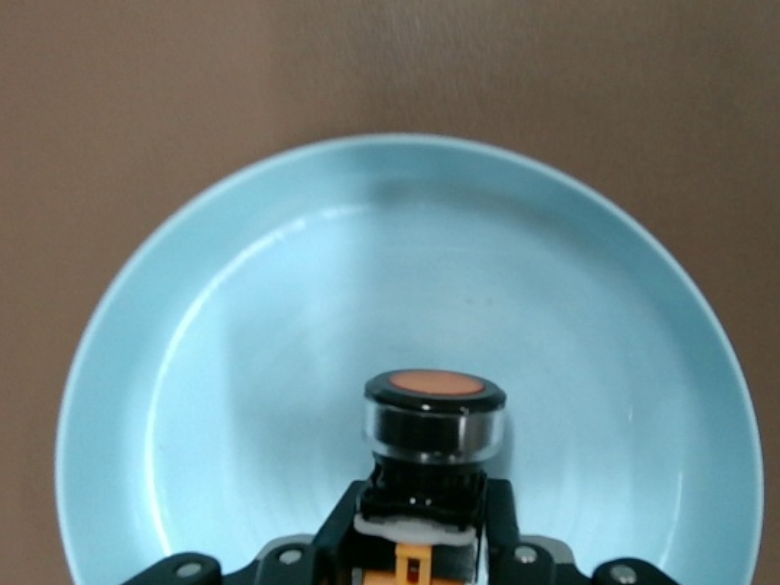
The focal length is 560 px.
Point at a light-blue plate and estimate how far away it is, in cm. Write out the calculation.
Position in the image: (346, 261)
Edges: (74, 363), (742, 381)
Size in the image = √((742 - 74)² + (381 - 363)²) = 668 px
Real size ≈ 17.2 cm
Distance = focal length · real size / size in the image = 560 · 17.2 / 668 = 14.4 cm
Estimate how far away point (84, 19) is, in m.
0.160
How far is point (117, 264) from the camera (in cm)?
16.5
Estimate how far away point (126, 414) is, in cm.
15.6
